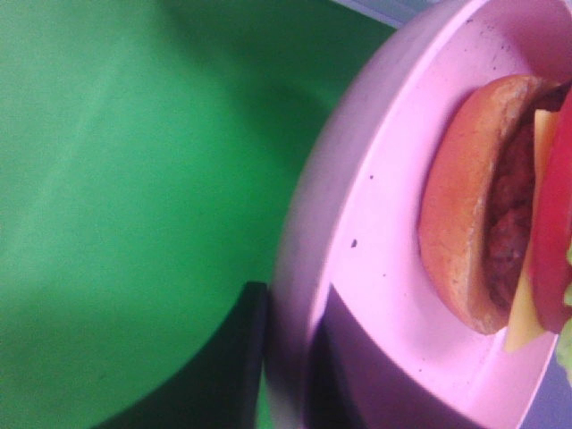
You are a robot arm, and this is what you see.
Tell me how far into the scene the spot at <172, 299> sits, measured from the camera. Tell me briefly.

Maybe 227 millimeters.

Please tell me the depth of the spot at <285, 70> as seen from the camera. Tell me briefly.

Somewhere near 260 millimeters.

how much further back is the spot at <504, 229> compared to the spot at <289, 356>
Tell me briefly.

Just about 54 millimeters.

